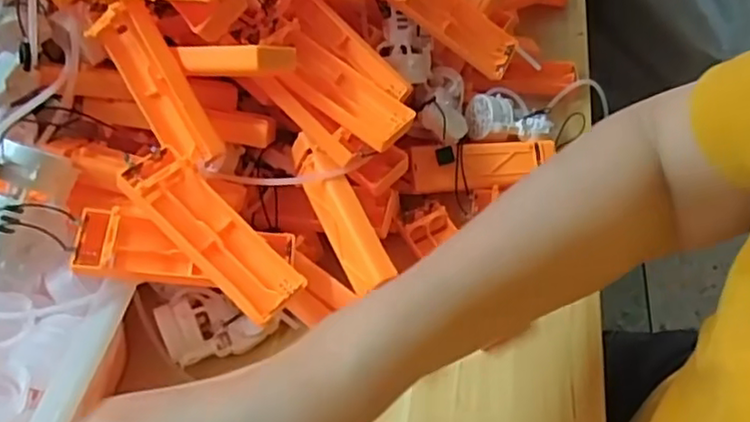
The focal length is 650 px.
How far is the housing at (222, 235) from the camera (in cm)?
35.4
